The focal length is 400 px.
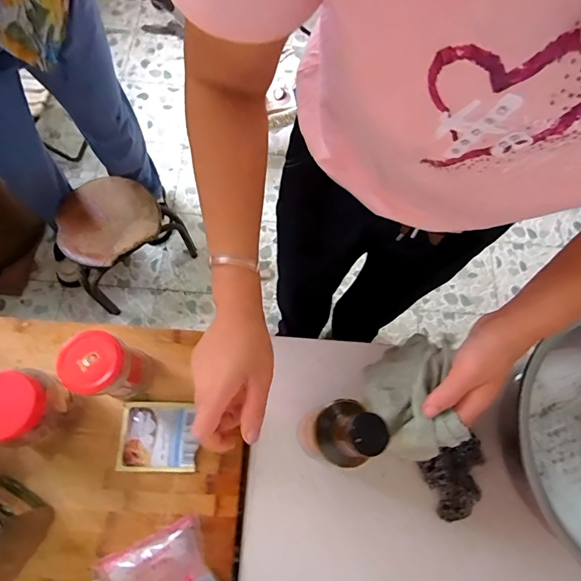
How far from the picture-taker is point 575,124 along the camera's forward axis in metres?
0.20

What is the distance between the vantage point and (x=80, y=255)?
3.531 ft

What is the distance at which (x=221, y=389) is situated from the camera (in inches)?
13.82

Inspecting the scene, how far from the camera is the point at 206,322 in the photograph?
52.72 inches

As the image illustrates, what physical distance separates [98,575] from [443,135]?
56.8 centimetres

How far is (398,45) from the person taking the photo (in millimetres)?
208

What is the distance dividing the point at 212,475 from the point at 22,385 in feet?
0.80

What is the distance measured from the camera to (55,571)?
1.511ft

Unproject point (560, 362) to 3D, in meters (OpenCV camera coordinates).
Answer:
(0.391, 0.104, 0.571)

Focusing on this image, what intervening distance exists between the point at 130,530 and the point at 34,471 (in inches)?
5.70

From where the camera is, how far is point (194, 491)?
499 millimetres

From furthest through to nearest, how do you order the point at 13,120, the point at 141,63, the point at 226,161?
the point at 141,63 > the point at 13,120 > the point at 226,161

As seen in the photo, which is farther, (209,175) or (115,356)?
(115,356)

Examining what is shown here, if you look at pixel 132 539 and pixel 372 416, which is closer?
pixel 372 416

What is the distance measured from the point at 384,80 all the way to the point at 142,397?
466 millimetres

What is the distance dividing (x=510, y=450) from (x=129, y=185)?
112.3 centimetres

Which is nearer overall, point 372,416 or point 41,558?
point 372,416

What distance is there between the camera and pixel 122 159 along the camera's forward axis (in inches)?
46.04

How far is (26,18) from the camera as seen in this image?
25.52 inches

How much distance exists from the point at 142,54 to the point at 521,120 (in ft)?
6.37

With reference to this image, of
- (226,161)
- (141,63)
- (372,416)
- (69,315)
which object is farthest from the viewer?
(141,63)

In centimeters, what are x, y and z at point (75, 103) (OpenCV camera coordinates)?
(-48.8, -42.4, 89.5)

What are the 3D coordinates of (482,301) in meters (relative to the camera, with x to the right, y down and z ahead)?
(0.702, 0.038, 1.441)
